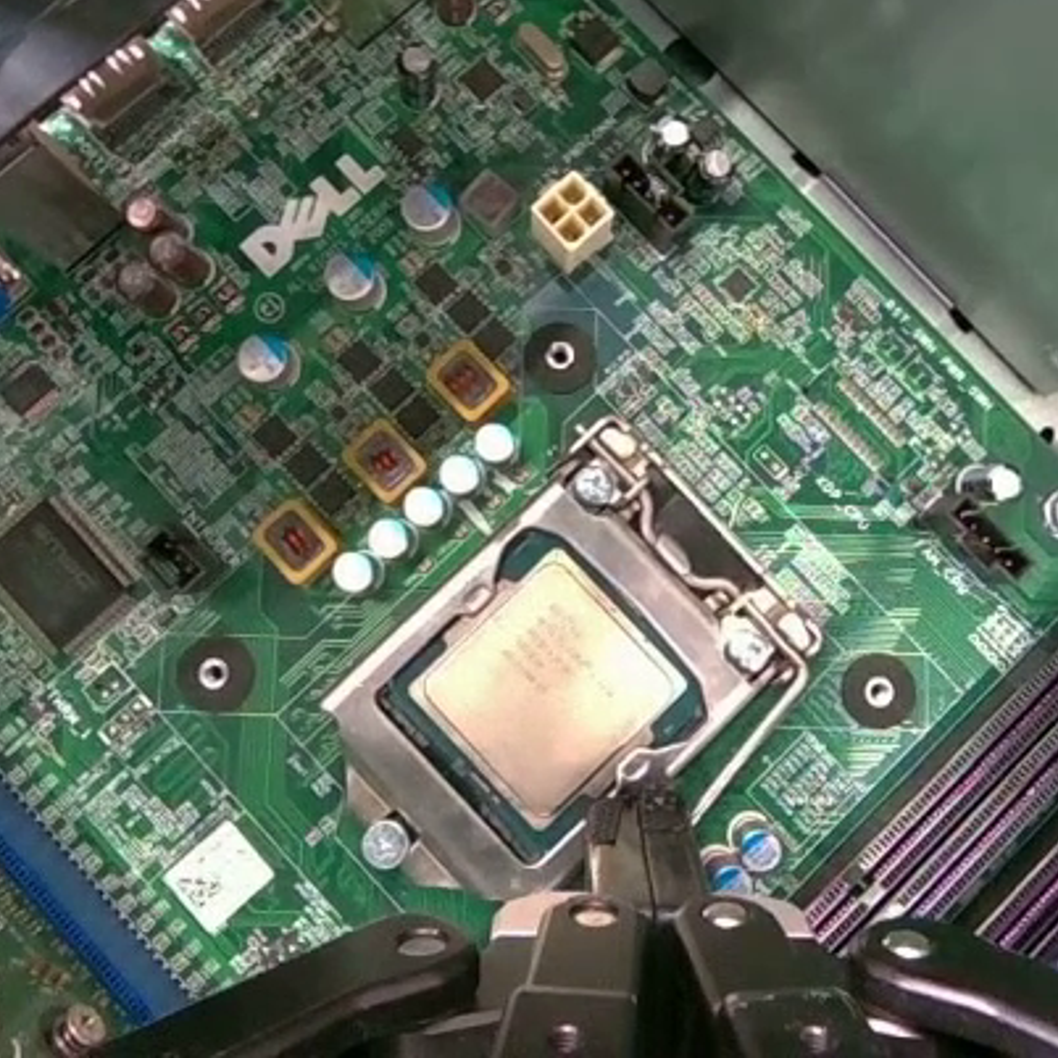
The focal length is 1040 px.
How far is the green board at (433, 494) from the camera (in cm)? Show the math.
Physical span ~ 15.8 cm
Edge pixels: (76, 855), (763, 161)
Span in the image = sqrt((763 - 76)**2 + (855 - 161)**2) = 977 px
Distance from the camera = focal length * physical span / span in the image = 1040 * 15.8 / 977 = 16.8 cm
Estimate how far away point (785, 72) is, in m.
0.172
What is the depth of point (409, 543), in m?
0.163
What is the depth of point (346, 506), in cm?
16.7
